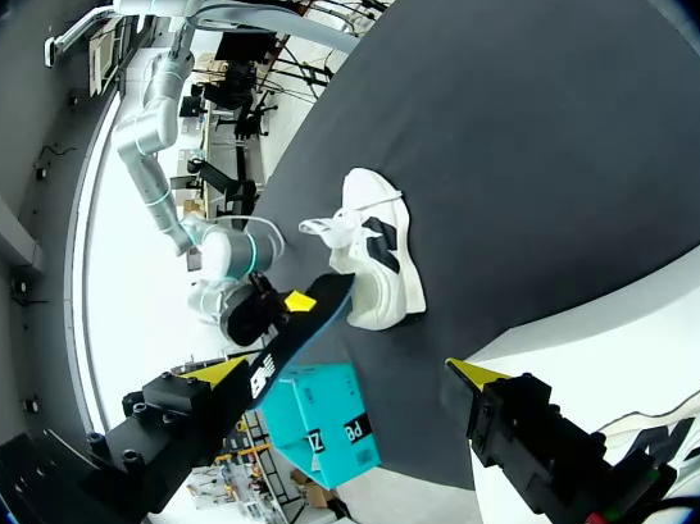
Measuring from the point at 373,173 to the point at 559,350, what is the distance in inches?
15.87

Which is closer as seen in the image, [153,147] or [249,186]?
[153,147]

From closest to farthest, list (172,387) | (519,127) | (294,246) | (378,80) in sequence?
(172,387)
(519,127)
(378,80)
(294,246)

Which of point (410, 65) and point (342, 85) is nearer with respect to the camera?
point (410, 65)

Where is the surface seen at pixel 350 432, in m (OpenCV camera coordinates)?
(0.002, 0.391, 0.534)

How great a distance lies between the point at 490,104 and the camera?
298 mm

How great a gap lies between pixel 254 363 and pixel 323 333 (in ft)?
1.319

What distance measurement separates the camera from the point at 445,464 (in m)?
0.384

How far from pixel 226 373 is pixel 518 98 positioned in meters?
0.415

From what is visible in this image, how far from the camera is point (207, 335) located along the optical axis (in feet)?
9.405

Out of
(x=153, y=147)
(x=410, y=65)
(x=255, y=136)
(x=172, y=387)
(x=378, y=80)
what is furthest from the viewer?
(x=255, y=136)

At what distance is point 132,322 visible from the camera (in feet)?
7.849

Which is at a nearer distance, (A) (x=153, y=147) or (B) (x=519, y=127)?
(B) (x=519, y=127)

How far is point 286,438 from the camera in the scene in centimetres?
79.0

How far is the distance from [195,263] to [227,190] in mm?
1196

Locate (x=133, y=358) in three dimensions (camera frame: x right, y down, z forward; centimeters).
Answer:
(-252.3, 112.8, 226.9)

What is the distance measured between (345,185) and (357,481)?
2856 mm

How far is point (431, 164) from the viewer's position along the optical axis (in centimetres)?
39.7

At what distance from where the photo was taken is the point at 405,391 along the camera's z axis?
0.472 metres

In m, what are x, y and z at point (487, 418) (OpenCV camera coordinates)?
(0.039, 0.045, 0.060)

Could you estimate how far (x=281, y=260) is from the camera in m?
0.903

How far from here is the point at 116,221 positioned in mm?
2556

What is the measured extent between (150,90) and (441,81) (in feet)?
2.511
